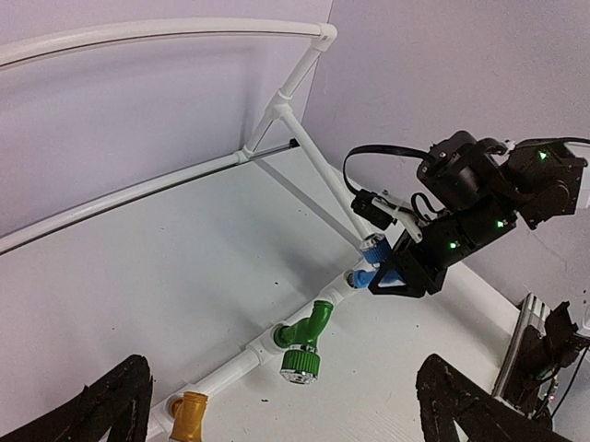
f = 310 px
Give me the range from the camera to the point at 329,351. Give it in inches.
16.5
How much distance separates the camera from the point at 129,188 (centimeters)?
58.3
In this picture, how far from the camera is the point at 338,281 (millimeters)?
460
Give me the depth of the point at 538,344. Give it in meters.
0.395
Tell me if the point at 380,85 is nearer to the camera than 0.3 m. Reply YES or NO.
NO
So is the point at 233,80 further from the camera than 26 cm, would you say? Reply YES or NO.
YES
